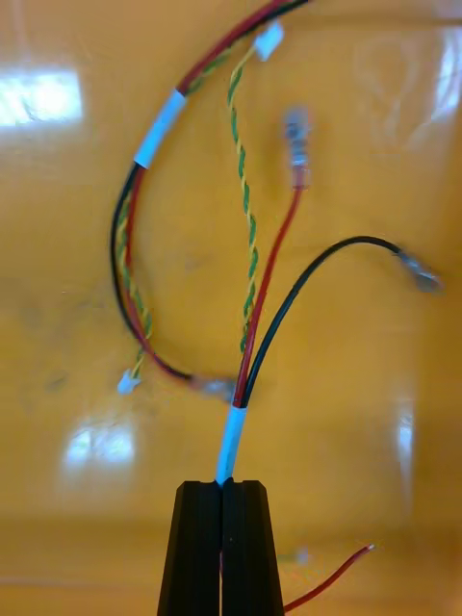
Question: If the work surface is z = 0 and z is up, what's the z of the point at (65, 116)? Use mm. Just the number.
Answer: 0

